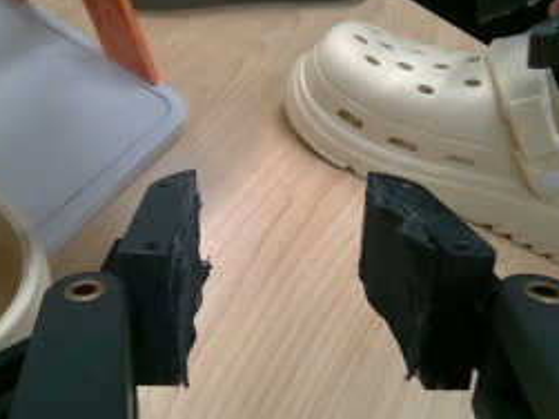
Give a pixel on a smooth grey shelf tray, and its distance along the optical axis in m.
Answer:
(38, 105), 0.255 m

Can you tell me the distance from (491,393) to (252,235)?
197 millimetres

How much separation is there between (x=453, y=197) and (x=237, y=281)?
159 mm

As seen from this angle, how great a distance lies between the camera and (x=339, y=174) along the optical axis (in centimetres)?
32.2

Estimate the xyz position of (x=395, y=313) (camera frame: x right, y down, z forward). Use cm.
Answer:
(2.2, 2.0, 9.4)

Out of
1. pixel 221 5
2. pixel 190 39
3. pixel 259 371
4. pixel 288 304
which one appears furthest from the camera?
pixel 221 5

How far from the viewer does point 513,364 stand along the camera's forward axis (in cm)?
6.9

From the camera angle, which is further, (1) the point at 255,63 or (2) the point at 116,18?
(1) the point at 255,63

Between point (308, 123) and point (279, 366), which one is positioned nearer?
point (279, 366)

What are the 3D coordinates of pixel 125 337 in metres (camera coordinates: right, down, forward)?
(-0.020, 0.017, 0.062)

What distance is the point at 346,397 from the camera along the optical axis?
232mm

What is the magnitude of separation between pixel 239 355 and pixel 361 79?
0.173 metres

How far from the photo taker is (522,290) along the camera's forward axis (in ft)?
0.244

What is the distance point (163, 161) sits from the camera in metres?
0.277

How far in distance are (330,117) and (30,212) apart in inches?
7.26

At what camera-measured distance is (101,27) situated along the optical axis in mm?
282

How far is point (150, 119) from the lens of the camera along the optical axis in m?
0.277

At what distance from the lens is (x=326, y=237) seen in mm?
287
